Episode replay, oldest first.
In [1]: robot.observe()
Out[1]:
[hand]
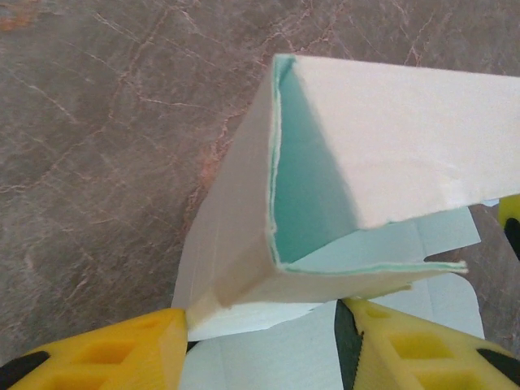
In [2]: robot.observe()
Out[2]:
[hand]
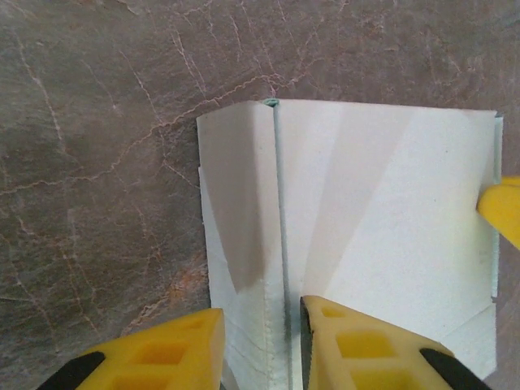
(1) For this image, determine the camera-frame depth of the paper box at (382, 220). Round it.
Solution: 0.11 meters
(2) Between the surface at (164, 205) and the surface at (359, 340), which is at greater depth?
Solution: the surface at (164, 205)
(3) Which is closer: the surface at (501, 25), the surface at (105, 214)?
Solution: the surface at (105, 214)
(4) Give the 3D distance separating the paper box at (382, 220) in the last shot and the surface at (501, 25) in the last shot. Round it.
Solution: 0.25 meters
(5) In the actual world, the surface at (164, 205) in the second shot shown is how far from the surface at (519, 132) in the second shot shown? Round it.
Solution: 0.33 meters
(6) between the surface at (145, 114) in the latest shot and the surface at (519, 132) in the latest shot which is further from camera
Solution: the surface at (519, 132) in the latest shot
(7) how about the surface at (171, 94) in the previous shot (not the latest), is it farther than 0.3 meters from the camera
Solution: nope
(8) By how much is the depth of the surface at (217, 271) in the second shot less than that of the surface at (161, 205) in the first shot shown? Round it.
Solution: 0.03 meters
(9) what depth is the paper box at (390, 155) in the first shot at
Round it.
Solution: 0.06 meters
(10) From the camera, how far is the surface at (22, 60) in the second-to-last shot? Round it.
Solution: 0.13 meters
